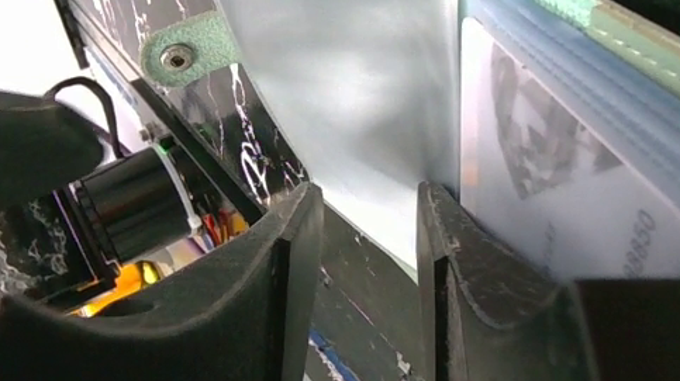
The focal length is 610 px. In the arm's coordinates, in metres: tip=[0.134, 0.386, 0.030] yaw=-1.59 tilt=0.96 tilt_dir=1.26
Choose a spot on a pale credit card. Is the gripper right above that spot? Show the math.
Pale credit card: at (552, 191)
Spot straight below the gripper: (404, 177)
Error right in the picture ~ 0.054 m
Error up in the picture ~ 0.044 m, ignoring height (the point only appears below the landing spot because of the viewpoint)
Picture right, in the arm's axes = (cos(yaw), sin(yaw)) = (cos(-1.59), sin(-1.59)) = (-0.019, -1.000)
Picture up, in the arm's axes = (-sin(yaw), cos(yaw)) = (1.000, -0.019)
Move = error right * picture right + error up * picture up = 0.054 * (-0.019, -1.000) + 0.044 * (1.000, -0.019) = (0.043, -0.055) m
New position = tip + move = (0.134, 0.386) + (0.043, -0.055) = (0.177, 0.331) m
Distance to move = sqrt(0.043**2 + (-0.055)**2) = 0.070 m
Lined up (within 0.02 m)? 0.070 >= 0.02, so no
